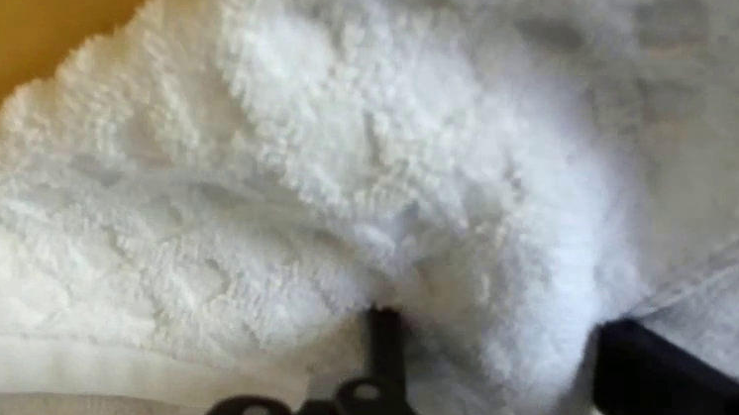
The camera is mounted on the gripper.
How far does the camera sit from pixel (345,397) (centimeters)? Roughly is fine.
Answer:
12
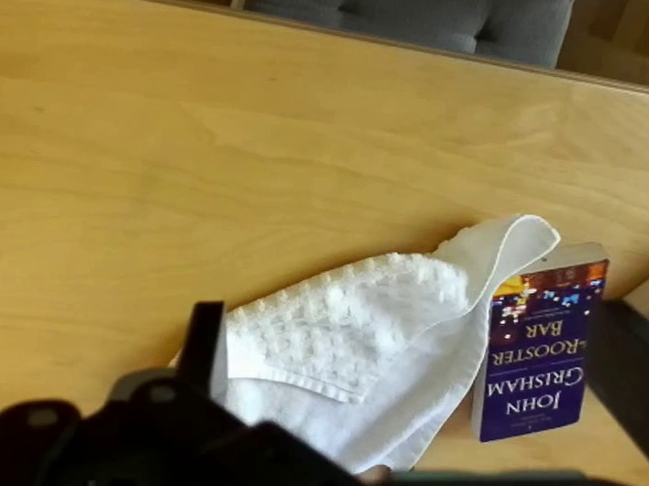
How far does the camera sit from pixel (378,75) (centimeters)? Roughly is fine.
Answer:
49
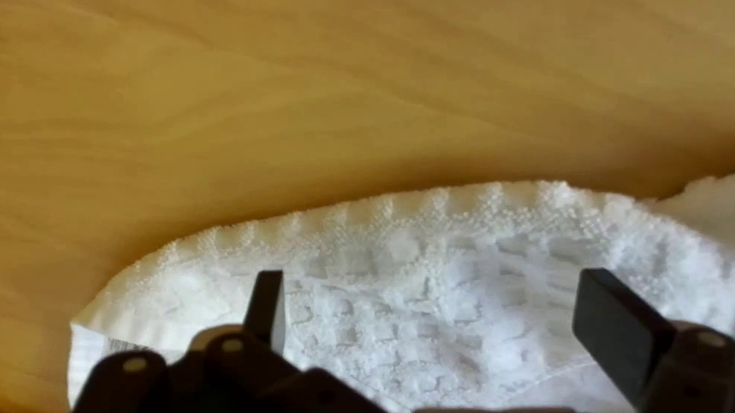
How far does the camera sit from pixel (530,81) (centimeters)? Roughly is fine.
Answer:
18
